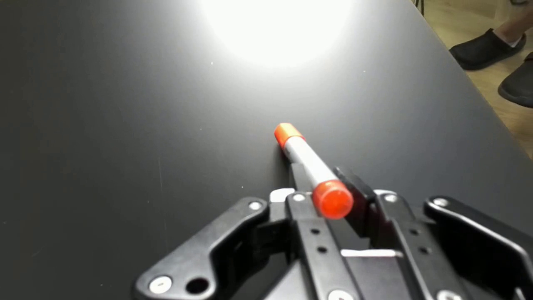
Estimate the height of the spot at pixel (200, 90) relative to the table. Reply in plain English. It's 0.0cm up.
